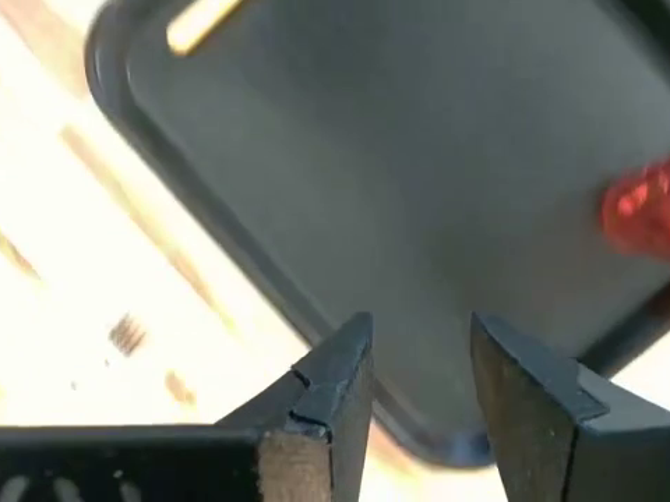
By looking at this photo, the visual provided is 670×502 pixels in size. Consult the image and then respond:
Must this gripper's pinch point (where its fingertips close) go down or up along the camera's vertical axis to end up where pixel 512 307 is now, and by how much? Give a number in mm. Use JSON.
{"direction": "down", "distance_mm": 25}

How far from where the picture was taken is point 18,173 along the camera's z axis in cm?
40.1

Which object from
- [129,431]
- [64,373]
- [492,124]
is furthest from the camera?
[64,373]

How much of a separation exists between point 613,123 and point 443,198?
138mm

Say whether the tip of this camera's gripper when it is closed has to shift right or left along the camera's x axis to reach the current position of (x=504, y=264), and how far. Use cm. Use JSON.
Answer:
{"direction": "right", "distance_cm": 10.8}

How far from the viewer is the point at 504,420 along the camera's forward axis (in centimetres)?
8.3

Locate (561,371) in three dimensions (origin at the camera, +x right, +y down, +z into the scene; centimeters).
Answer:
(3.7, 2.0, 7.0)

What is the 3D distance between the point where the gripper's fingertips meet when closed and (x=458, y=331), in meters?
0.25

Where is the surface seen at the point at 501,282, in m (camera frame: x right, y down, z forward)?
(0.128, 0.024, 0.336)

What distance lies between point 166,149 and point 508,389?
34.7 cm

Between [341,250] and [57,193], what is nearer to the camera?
[341,250]

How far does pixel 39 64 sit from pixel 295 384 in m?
0.43

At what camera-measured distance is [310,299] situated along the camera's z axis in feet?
1.19

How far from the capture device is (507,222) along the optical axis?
1.092 ft

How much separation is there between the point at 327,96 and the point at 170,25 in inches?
5.31

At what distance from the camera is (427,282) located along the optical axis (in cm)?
34.6

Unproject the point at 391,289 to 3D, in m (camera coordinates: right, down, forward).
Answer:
(0.045, 0.030, 0.351)

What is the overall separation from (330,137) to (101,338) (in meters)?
0.25

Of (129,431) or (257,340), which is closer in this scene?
(129,431)

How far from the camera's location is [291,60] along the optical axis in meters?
0.35

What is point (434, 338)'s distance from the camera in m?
0.35

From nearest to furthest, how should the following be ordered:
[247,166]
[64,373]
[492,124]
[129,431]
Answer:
[129,431] → [492,124] → [247,166] → [64,373]

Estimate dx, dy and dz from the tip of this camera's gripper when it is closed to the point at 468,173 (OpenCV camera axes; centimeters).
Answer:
(8.0, -7.8, 22.9)

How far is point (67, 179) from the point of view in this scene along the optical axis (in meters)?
0.39

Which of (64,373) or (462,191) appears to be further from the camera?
(64,373)

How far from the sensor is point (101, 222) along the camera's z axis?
0.39m

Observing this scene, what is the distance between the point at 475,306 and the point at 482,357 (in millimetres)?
258
